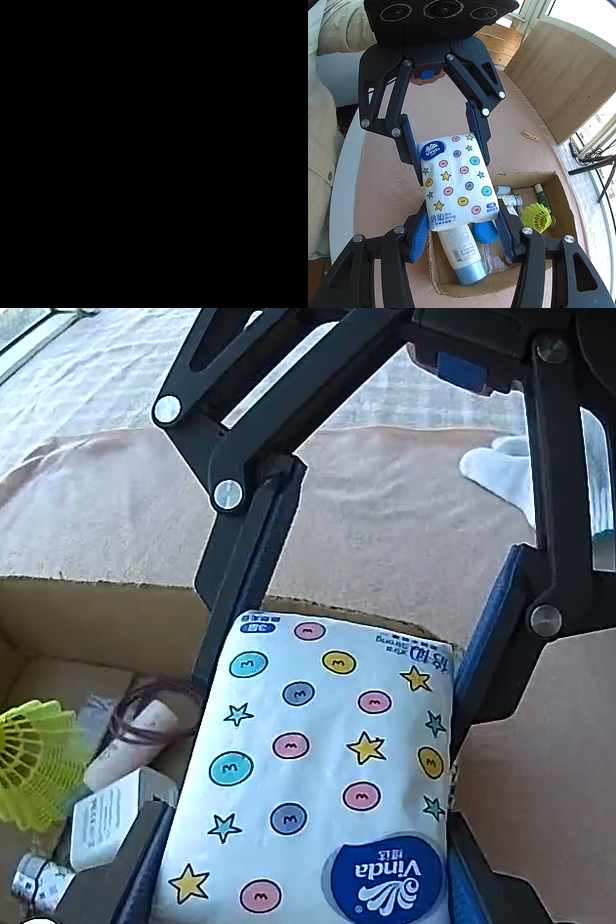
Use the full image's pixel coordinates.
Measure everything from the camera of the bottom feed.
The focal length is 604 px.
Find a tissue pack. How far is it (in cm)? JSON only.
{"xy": [309, 787], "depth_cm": 11.2}
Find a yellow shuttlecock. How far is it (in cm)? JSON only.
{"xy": [28, 762], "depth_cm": 25.6}
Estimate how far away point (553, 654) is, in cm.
30.3
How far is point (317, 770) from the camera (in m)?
0.11
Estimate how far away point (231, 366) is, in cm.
13.4
